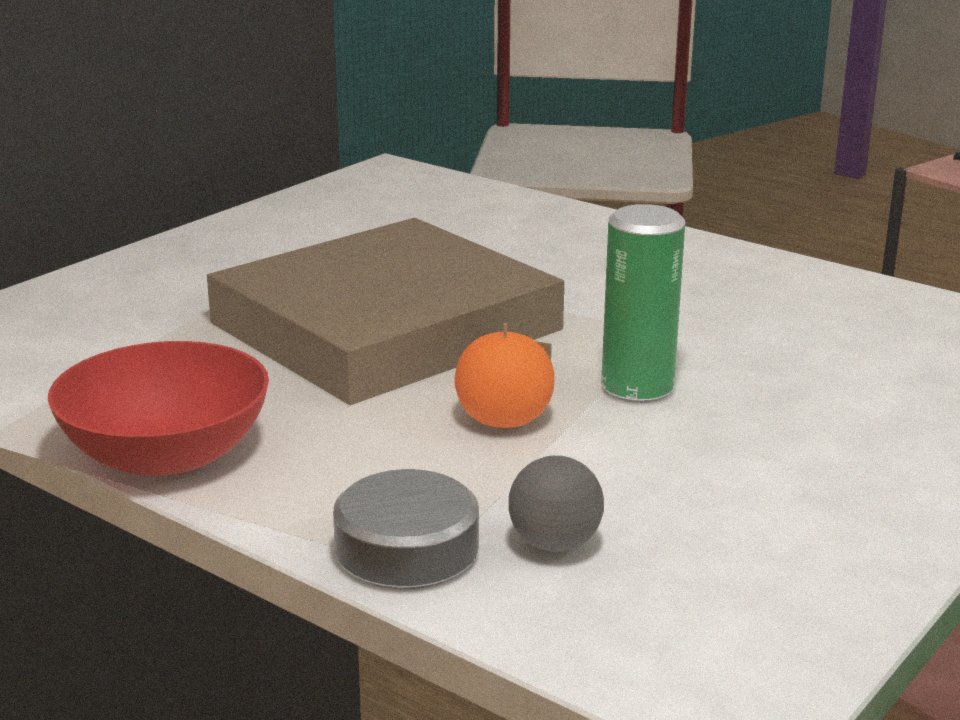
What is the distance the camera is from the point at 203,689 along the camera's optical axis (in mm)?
1704

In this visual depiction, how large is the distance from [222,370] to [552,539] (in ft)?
0.962

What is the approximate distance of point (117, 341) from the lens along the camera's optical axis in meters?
1.137

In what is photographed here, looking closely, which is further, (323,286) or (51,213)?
(51,213)

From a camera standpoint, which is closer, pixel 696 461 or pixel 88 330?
pixel 696 461

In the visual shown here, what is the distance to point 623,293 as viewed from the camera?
3.311 feet

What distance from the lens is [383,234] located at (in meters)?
1.232

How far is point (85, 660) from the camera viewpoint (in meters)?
1.537

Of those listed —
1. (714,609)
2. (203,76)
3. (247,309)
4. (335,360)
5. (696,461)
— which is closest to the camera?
(714,609)

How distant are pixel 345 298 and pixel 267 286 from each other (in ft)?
0.218

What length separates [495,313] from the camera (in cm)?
110.3

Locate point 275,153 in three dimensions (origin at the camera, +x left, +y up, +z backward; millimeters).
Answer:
(219, 222, -1564)

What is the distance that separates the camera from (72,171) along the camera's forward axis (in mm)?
1356

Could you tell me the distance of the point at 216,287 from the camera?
1143 millimetres

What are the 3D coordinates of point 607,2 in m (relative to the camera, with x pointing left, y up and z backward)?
(-0.267, 0.749, -3.054)

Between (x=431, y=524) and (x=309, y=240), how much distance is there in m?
0.568

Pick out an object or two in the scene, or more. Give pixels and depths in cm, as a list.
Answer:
- bowl (159, 404): 101.0 cm

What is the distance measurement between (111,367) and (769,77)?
4.083 m
